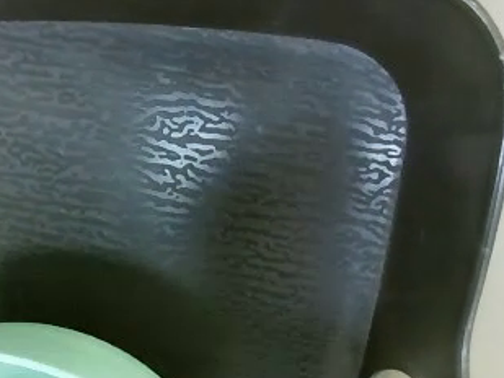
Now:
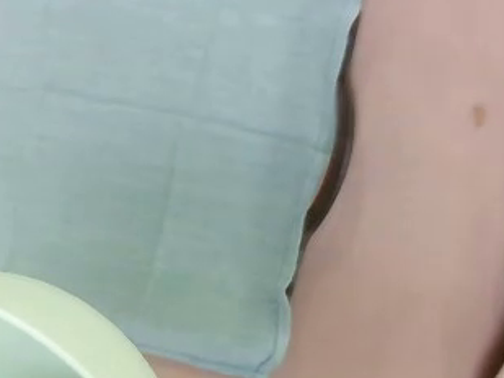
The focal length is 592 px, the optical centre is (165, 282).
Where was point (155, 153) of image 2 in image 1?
out of view
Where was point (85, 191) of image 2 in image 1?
out of view
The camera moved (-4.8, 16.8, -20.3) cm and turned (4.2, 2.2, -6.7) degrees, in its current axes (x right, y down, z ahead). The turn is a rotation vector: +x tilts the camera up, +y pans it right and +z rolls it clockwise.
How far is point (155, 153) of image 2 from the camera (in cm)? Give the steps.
Same point in image 1: out of view, so can't triangulate
Estimated depth ~ 39.4 cm
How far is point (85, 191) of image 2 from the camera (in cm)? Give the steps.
Same point in image 1: out of view, so can't triangulate
Estimated depth ~ 41.1 cm
